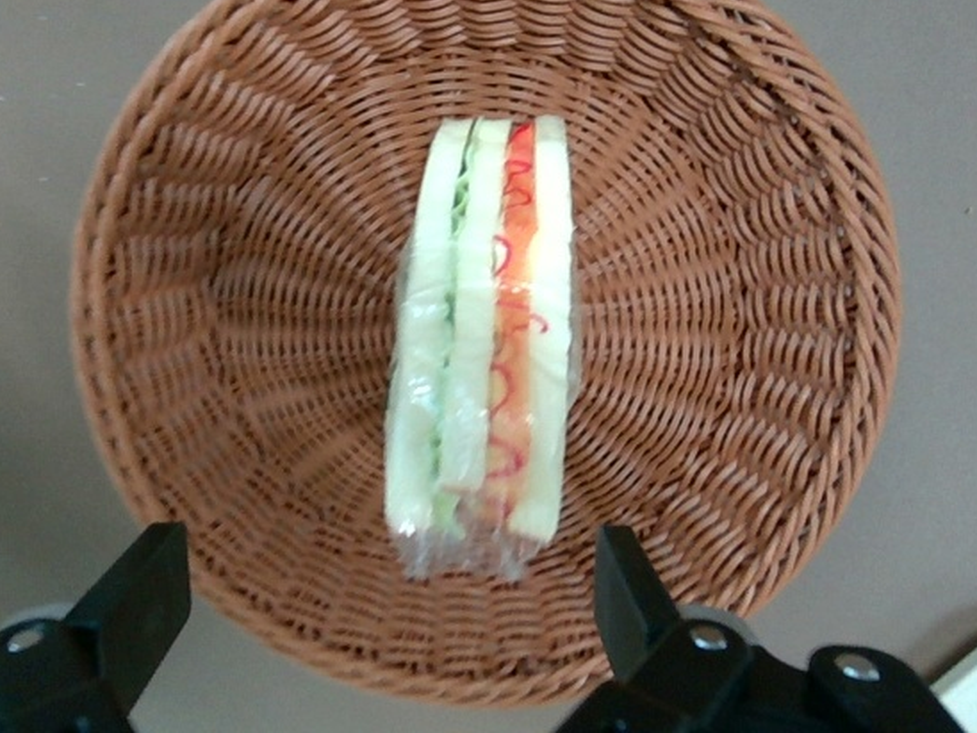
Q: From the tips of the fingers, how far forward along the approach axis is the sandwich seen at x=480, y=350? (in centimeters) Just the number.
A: 3.5
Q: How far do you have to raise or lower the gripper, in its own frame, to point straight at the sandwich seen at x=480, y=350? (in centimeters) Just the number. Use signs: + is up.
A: +3.7
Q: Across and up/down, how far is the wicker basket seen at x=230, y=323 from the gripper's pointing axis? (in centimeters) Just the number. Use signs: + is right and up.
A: [-7.9, +2.6]
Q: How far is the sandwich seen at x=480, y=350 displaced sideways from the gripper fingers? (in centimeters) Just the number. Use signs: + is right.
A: +2.1
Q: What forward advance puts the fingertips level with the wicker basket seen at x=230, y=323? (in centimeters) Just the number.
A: 13.6
